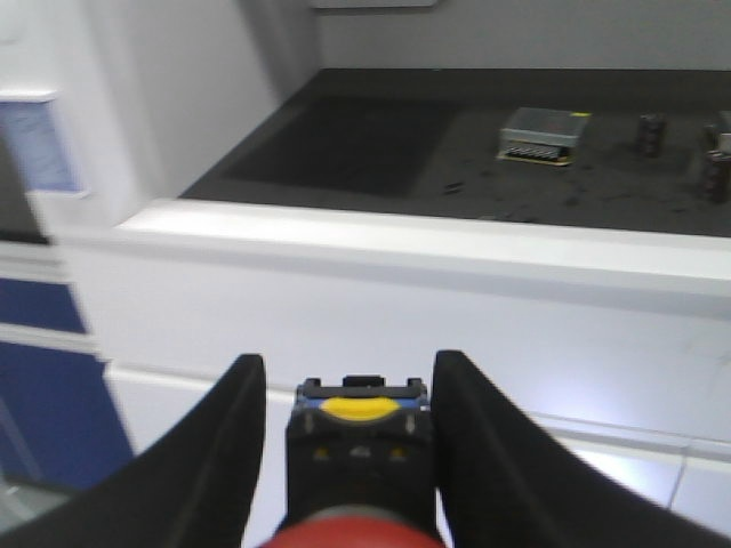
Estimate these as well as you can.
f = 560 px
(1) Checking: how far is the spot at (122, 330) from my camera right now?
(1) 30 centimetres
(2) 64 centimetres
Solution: (2)
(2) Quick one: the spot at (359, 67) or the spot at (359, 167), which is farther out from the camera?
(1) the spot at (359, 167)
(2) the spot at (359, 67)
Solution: (2)
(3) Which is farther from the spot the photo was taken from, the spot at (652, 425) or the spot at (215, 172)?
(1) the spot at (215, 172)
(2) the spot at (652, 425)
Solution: (1)
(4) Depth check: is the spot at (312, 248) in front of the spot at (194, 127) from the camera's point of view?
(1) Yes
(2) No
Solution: (1)
